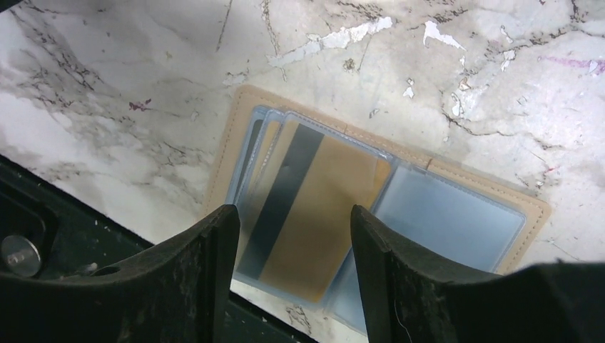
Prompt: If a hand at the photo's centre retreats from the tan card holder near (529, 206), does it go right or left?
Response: left

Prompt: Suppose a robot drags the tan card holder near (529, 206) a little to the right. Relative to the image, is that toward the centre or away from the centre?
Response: away from the centre

